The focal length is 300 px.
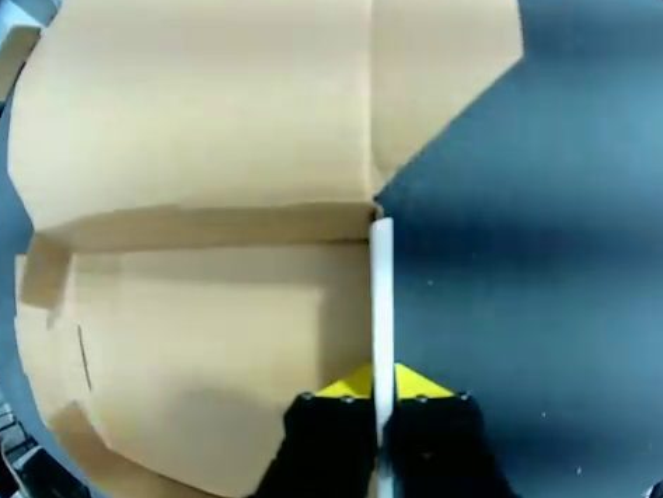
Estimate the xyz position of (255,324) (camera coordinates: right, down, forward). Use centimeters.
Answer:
(-3.2, 3.1, 11.6)

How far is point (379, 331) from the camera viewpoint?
0.078m

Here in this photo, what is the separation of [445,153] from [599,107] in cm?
11.1

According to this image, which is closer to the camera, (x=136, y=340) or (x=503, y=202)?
(x=503, y=202)

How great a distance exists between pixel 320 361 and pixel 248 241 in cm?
5.6

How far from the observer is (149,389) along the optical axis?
12.5 cm

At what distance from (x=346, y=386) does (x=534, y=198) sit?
108mm

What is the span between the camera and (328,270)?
0.371ft

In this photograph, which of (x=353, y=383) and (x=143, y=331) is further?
(x=143, y=331)

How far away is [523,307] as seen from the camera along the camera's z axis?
0.336 ft

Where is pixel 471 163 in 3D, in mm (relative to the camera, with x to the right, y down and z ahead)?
(58, -37, 110)

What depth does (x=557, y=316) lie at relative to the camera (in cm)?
9.9

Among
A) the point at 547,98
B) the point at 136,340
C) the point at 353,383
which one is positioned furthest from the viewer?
the point at 136,340

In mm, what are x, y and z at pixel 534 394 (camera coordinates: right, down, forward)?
(90, 68, 98)

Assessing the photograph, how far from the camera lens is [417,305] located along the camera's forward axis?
0.358 feet

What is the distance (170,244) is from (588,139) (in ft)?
0.704

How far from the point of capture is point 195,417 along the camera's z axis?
4.74 inches

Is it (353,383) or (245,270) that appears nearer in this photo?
(353,383)

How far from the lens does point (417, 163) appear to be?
4.44 inches

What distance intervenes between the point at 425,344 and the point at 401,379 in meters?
0.029

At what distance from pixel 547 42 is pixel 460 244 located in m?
0.144

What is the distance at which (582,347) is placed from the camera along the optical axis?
3.77 inches

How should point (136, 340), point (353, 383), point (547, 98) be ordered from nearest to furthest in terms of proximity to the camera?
point (353, 383) < point (547, 98) < point (136, 340)
